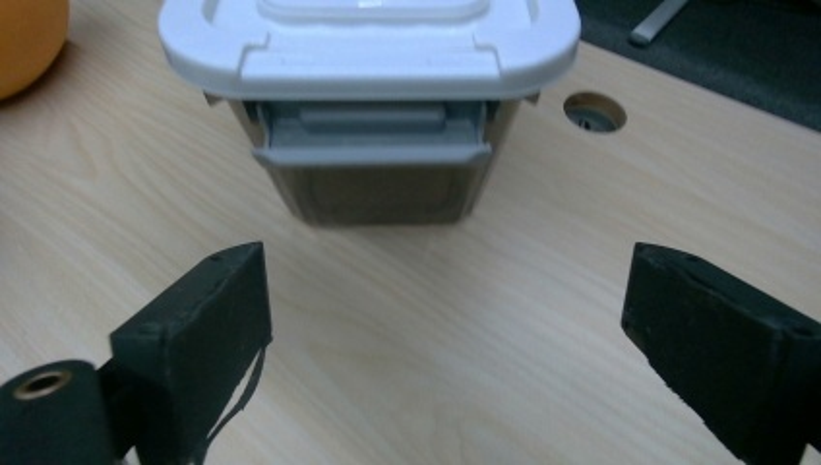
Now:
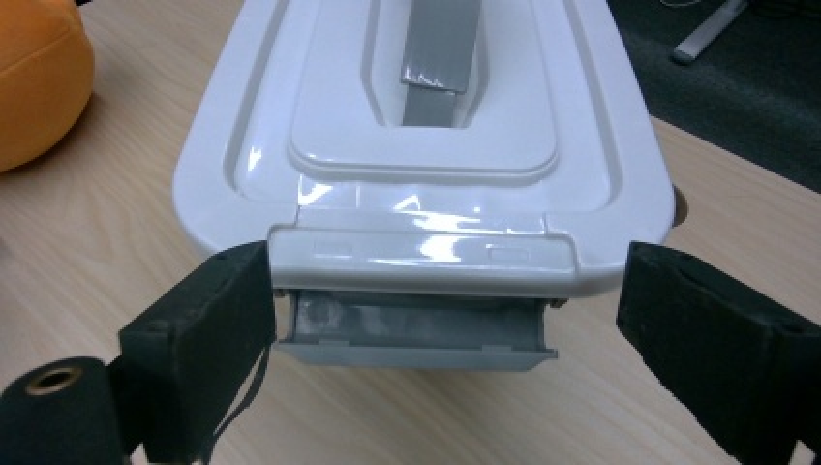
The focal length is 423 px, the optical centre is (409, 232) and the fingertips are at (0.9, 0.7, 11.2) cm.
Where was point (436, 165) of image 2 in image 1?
[385, 7]
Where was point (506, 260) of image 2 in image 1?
[442, 65]
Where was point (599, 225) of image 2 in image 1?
[519, 39]
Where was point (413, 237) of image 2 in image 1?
[366, 54]
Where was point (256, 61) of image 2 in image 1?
out of view
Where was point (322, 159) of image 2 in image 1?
[287, 4]
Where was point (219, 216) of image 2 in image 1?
[200, 40]
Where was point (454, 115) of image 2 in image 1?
out of view
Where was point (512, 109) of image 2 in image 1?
out of view
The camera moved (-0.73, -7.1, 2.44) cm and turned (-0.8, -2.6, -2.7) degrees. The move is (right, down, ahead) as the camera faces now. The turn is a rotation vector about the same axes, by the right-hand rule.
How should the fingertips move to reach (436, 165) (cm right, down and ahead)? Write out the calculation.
Same point in image 1: (385, 7)
Lens distortion: small
Corrected for the turn = (385, 7) rotated by (0.8, 2.6, 2.7) degrees = (415, -1)
Shift in y = -1 - 165 = -166 px
Pixels from centre = -1 - 232 = -233 px
Depth = (focal length * move down - pixels from centre * move ahead) / shift = (423 * (-7.1) - (-233) * 2.44) / (-166) = (-3003.3 - (-568.52)) / (-166) = -2434.78 / (-166) = 14.7 cm
Right of the camera = (x - centre x) * depth / focal length = (436 - 409) * 14.7 / 423 = 0.9 cm
Down from the camera = (y - centre y) * depth / focal length = (165 - 232) * 14.7 / 423 = -2.3 cm
Offset = (right, down, depth) - fingertips = (0.9, -2.3, 14.7) - (0.9, 0.7, 11.2) = (0.0, -3.0, 3.5) cm
Would the fingertips close on that exact spot? no
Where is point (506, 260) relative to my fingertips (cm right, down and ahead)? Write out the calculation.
Same point in image 1: (442, 65)
Lens distortion: small
Corrected for the turn = (442, 65) rotated by (0.8, 2.6, 2.7) degrees = (470, 59)
Shift in y = 59 - 260 = -201 px
Pixels from centre = 59 - 232 = -173 px
Depth = (focal length * move down - pixels from centre * move ahead) / shift = (423 * (-7.1) - (-173) * 2.44) / (-201) = (-3003.3 - (-422.12)) / (-201) = -2581.18 / (-201) = 12.8 cm
Right of the camera = (x - centre x) * depth / focal length = (506 - 409) * 12.8 / 423 = 2.9 cm
Down from the camera = (y - centre y) * depth / focal length = (260 - 232) * 12.8 / 423 = 0.8 cm
Offset = (right, down, depth) - fingertips = (2.9, 0.8, 12.8) - (0.9, 0.7, 11.2) = (2.0, 0.1, 1.6) cm
Would the fingertips close on that exact spot? maybe
